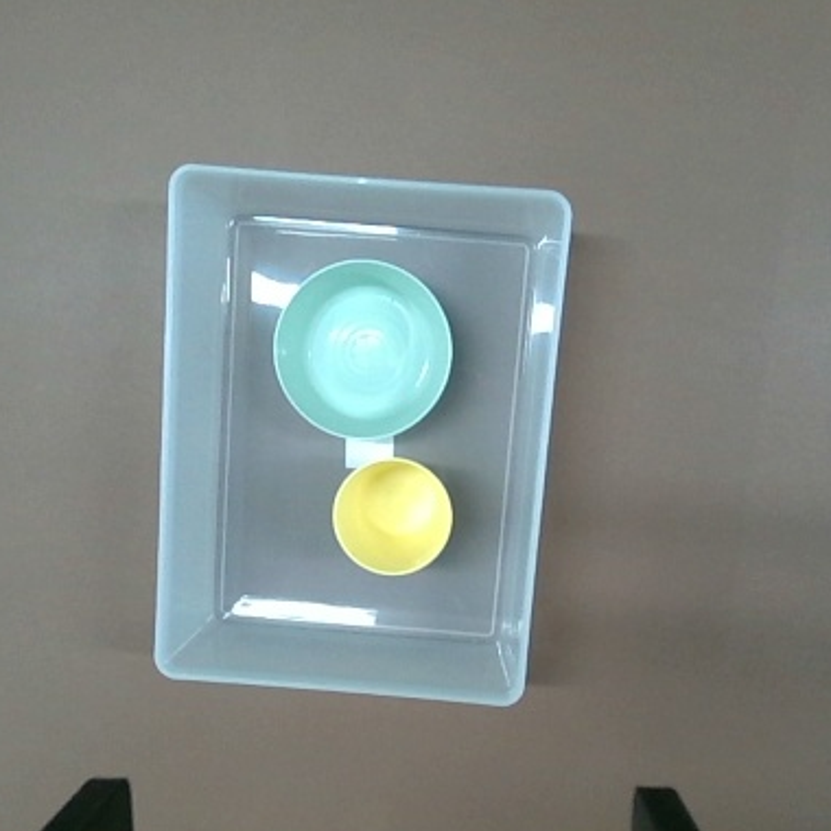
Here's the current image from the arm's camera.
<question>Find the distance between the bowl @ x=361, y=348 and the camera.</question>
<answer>61.7 cm.</answer>
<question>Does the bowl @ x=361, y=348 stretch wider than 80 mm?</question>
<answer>Yes.</answer>
